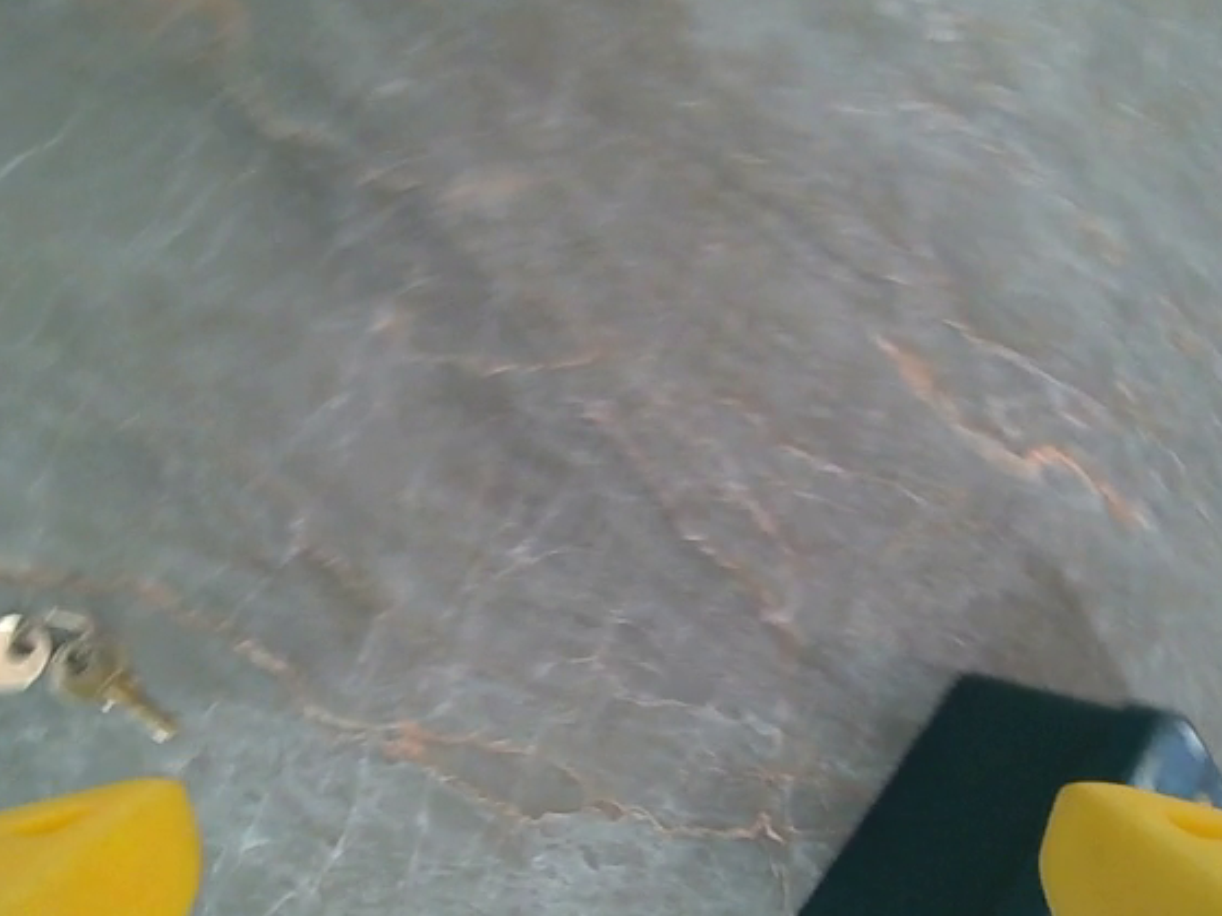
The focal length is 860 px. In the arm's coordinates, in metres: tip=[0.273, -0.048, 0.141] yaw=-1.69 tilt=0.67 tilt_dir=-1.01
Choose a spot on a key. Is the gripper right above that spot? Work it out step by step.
Key: pixel (79, 672)
Where the gripper would land: (332, 630)
Gap right in the picture ~ -0.054 m
Gap up in the picture ~ -0.003 m
Picture right, in the arm's axes = (cos(yaw), sin(yaw)) = (cos(-1.69), sin(-1.69)) = (-0.119, -0.993)
Picture up, in the arm's axes = (-sin(yaw), cos(yaw)) = (0.993, -0.119)
Move = gap right * picture right + gap up * picture up = -0.054 * (-0.119, -0.993) + (-0.003) * (0.993, -0.119) = (0.003, 0.054) m
New position = tip + move = (0.273, -0.048) + (0.003, 0.054) = (0.276, 0.006) m
Distance to move = sqrt(0.003**2 + 0.054**2) = 0.054 m
Lined up (within 0.02 m)? 0.054 >= 0.02, so no
